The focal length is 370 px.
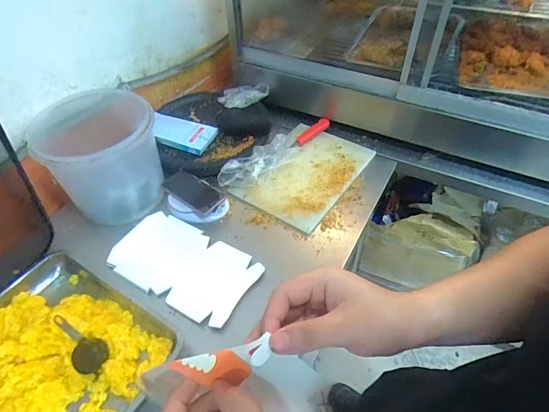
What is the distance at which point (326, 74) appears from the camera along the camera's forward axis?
104.7 centimetres

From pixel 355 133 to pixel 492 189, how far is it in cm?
39.4

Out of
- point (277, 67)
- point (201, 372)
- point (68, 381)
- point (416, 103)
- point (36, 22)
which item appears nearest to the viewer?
point (201, 372)

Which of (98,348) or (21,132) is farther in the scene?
(21,132)

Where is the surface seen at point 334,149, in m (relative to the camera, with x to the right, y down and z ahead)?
(0.168, -0.157, 1.041)

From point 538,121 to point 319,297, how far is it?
0.846 meters

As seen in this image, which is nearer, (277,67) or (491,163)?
(491,163)

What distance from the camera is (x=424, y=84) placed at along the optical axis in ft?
3.127

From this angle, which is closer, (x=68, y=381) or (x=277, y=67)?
(x=68, y=381)

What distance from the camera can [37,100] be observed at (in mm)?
824

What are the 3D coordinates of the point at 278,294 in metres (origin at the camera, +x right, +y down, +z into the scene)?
(0.004, 0.074, 0.312)

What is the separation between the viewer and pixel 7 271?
83.0cm

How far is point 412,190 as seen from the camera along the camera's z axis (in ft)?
4.667

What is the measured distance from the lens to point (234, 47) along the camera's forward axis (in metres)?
1.078

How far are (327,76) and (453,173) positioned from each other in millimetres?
436

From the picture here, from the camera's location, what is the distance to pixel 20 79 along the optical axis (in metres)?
0.785

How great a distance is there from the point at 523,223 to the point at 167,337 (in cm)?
113.1

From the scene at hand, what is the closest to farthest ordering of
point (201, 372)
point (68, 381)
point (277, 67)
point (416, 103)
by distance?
point (201, 372)
point (68, 381)
point (416, 103)
point (277, 67)

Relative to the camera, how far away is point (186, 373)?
0.289m

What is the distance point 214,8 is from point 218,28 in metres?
0.071

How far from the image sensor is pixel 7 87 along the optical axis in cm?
77.2

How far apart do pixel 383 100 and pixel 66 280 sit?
876 millimetres

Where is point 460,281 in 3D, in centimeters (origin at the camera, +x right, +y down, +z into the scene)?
(17.3, 7.0, 34.7)
